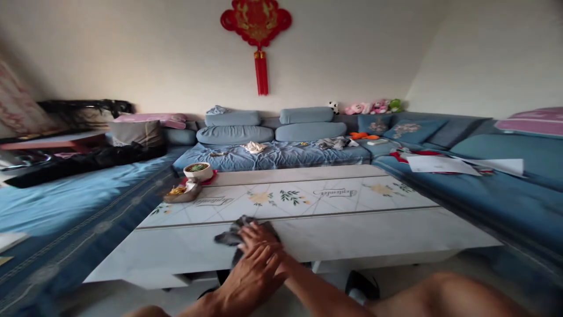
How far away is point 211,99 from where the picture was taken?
1606 mm

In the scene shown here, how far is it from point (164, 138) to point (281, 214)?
1.64m

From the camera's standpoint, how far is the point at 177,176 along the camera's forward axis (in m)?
1.23

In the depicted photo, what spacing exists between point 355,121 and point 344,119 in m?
0.14

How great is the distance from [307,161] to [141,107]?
2117mm

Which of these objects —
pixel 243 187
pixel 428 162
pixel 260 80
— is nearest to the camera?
pixel 243 187

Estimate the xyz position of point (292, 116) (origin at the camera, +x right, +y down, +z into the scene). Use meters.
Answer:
(0.210, -0.654, 1.627)

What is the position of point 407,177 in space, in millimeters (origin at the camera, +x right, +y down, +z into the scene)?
(991, 197, 1028)

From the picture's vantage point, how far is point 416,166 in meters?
1.01

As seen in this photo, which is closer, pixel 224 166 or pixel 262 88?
pixel 224 166

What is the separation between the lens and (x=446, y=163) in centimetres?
92.2

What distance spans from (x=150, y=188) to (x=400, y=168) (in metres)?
1.90

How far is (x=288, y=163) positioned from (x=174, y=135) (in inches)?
53.67

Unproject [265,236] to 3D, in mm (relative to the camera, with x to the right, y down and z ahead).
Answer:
(-31, 336, 442)

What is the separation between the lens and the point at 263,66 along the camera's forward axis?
139.8 centimetres

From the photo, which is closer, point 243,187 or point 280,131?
point 243,187

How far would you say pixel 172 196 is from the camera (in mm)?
652

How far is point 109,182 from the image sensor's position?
910 mm

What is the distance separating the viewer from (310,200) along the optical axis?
632mm

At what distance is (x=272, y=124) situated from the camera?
163.4cm

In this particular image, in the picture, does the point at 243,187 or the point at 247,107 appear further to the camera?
the point at 247,107

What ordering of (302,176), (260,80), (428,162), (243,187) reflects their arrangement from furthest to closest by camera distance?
(260,80)
(428,162)
(302,176)
(243,187)

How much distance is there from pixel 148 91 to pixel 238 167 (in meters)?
1.57
